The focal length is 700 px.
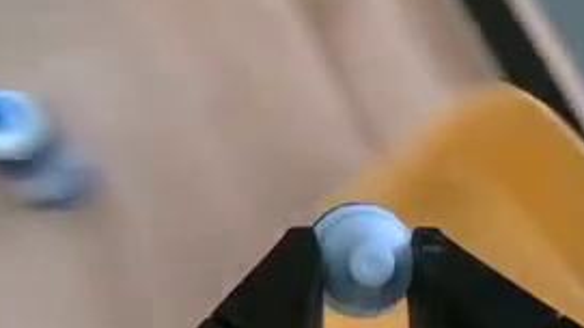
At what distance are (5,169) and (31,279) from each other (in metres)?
0.083

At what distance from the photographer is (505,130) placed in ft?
1.135

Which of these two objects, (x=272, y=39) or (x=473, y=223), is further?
(x=272, y=39)

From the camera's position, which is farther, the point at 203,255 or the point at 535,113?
the point at 203,255

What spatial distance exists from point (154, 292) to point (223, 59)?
5.39 inches

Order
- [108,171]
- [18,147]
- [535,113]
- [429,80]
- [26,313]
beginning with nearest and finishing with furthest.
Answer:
[18,147] < [535,113] < [26,313] < [108,171] < [429,80]

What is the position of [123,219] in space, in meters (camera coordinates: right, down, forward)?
(-0.089, 0.029, 0.374)

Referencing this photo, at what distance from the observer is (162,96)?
1.299ft

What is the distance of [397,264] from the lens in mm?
103

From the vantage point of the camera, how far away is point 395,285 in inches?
4.05

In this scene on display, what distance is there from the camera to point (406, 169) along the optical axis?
1.141 ft

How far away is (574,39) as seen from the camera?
1.362m

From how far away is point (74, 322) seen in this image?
35.7 cm

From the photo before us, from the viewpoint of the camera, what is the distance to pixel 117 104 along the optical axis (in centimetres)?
39.3

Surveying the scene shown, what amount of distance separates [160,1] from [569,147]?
0.243 m

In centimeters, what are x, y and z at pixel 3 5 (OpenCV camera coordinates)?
(-16.9, -9.3, 40.6)

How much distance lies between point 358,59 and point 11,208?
0.688ft

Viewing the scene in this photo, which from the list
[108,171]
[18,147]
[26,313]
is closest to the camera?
[18,147]

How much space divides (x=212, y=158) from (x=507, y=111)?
158 millimetres

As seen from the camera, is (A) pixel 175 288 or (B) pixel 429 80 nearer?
(A) pixel 175 288

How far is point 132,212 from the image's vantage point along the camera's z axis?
0.376 meters

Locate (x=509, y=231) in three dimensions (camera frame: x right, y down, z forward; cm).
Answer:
(11.9, 3.7, 38.2)

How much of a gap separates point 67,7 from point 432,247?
0.361 metres
